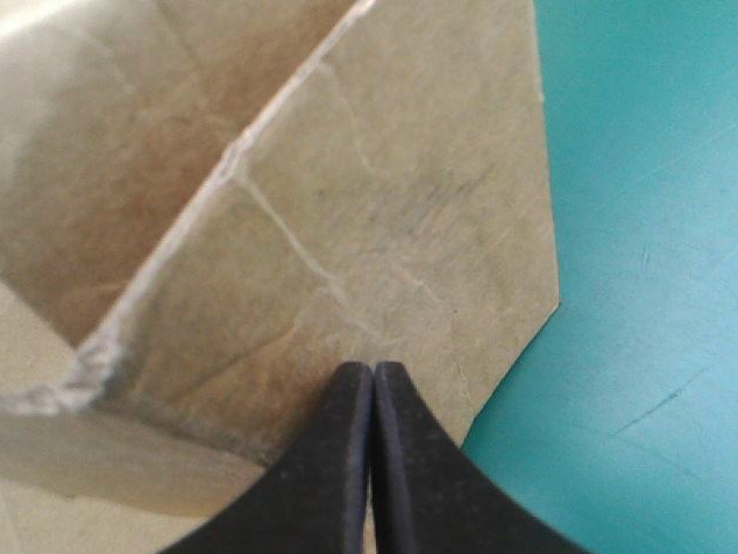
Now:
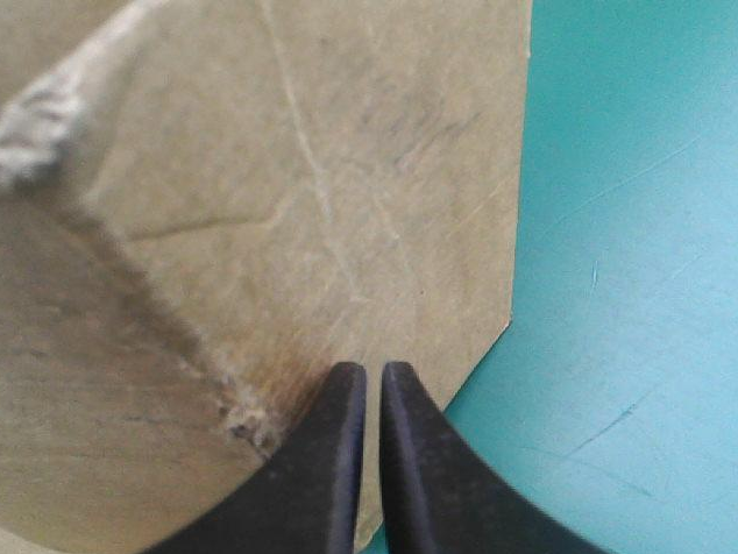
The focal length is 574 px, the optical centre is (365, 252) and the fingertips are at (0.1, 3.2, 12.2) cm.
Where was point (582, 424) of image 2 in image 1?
[628, 404]
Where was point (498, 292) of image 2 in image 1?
[542, 285]
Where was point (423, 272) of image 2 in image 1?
[454, 297]
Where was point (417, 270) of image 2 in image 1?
[447, 297]
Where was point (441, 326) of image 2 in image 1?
[481, 330]
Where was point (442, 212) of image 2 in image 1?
[467, 247]
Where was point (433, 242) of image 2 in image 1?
[461, 271]
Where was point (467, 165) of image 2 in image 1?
[488, 205]
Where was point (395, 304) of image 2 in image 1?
[427, 331]
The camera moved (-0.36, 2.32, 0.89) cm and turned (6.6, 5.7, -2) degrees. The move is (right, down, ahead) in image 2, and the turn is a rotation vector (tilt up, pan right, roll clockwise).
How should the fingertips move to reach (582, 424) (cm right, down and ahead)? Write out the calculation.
Same point in image 1: (628, 404)
Lens distortion: small
Without the rotation = (628, 404) rotated by (-6.6, -5.7, 2) degrees = (564, 478)
Disparity in y = 478 - 424 = 54 px
Pixels from centre = 478 - 252 = 226 px
Depth = (focal length * move down - pixels from centre * move ahead) / disparity = (574 * 2.32 - 226 * 0.89) / 54 = (1331.68 - 201.14) / 54 = 1130.54 / 54 = 20.9 cm
Right of the camera = (x - centre x) * depth / focal length = (582 - 365) * 20.9 / 574 = 7.9 cm
Down from the camera = (y - centre y) * depth / focal length = (424 - 252) * 20.9 / 574 = 6.3 cm
Offset = (right, down, depth) - fingertips = (7.9, 6.3, 20.9) - (0.1, 3.2, 12.2) = (7.8, 3.1, 8.7) cm
Between the fingers? no
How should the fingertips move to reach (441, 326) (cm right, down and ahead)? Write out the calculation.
Same point in image 1: (481, 330)
Lens distortion: small
Without the rotation = (481, 330) rotated by (-6.6, -5.7, 2) degrees = (420, 400)
Disparity in y = 400 - 326 = 74 px
Pixels from centre = 400 - 252 = 148 px
Depth = (focal length * move down - pixels from centre * move ahead) / disparity = (574 * 2.32 - 148 * 0.89) / 74 = (1331.68 - 131.72) / 74 = 1199.96 / 74 = 16.2 cm
Right of the camera = (x - centre x) * depth / focal length = (441 - 365) * 16.2 / 574 = 2.1 cm
Down from the camera = (y - centre y) * depth / focal length = (326 - 252) * 16.2 / 574 = 2.1 cm
Offset = (right, down, depth) - fingertips = (2.1, 2.1, 16.2) - (0.1, 3.2, 12.2) = (2.0, -1.1, 4.0) cm
Between the fingers? no
